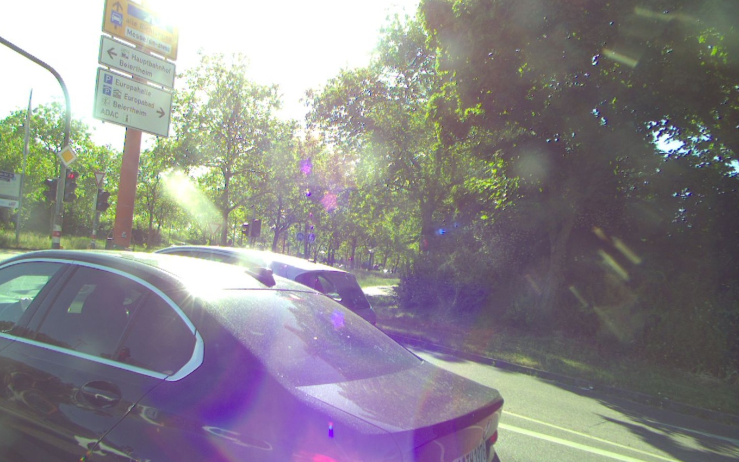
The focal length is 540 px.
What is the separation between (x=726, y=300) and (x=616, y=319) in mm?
2142

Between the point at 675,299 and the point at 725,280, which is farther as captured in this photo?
the point at 725,280

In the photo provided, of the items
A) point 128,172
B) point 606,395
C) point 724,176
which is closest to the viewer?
point 606,395

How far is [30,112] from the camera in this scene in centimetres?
3358

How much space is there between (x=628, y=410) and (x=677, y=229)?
31.5 feet

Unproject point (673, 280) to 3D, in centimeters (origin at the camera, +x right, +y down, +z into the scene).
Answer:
(705, 115, 1335)

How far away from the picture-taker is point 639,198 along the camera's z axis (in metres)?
16.2

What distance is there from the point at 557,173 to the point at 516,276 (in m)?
4.79

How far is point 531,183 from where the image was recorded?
49.0ft

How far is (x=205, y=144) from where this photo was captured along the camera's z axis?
3307 centimetres

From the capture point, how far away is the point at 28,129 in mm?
33539

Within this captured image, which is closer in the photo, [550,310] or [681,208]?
[550,310]

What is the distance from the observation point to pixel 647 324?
12.8 meters

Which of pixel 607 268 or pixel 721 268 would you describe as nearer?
pixel 721 268

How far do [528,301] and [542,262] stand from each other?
2.98 meters

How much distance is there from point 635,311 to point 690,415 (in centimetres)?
492

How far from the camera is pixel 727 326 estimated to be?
11.8 metres

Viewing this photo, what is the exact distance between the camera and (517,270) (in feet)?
55.9

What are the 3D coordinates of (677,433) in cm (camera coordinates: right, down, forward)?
(413, 265, 758)

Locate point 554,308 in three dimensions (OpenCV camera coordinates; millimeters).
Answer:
(4723, 1966, 14349)

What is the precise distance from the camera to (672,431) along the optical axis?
7.58m

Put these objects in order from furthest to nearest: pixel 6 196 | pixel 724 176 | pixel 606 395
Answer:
pixel 6 196 → pixel 724 176 → pixel 606 395

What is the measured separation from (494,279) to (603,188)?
5.25 meters
